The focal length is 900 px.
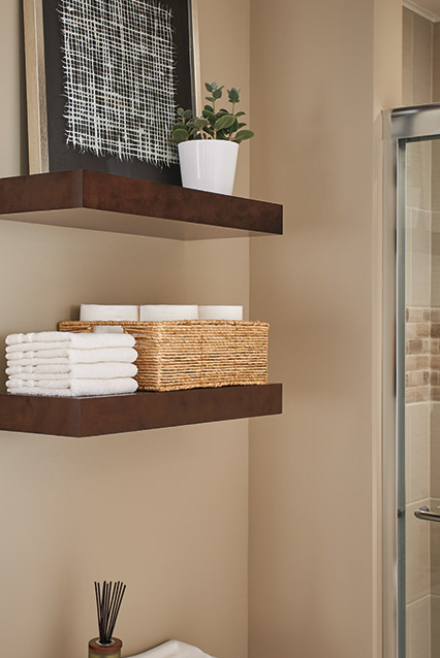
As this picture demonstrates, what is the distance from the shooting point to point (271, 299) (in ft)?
7.82

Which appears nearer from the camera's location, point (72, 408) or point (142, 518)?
point (72, 408)

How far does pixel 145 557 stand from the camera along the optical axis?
80.8 inches

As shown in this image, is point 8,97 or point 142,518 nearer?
point 8,97

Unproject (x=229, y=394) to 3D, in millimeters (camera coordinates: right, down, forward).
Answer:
(20, 136, 1869)

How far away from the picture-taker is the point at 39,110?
66.8 inches

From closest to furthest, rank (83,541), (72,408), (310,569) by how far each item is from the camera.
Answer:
(72,408) → (83,541) → (310,569)

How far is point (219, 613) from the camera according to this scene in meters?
2.31

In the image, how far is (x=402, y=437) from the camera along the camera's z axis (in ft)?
7.13

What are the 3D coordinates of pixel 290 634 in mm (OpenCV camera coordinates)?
(182, 787, 2321)

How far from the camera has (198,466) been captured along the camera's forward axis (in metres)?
2.23

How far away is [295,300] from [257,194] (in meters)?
0.31

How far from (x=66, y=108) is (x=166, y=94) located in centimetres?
33

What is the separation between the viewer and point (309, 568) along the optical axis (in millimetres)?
2290

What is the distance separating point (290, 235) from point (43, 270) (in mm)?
772

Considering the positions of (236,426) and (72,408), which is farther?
(236,426)

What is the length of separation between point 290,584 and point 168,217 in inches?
43.2

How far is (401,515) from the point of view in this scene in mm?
2168

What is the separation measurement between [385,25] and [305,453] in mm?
1076

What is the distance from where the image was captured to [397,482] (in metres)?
2.17

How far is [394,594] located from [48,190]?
1.29 metres

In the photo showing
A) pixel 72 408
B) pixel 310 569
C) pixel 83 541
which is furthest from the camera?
pixel 310 569

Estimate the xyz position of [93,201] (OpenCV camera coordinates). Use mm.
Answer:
(-216, -217, 1540)
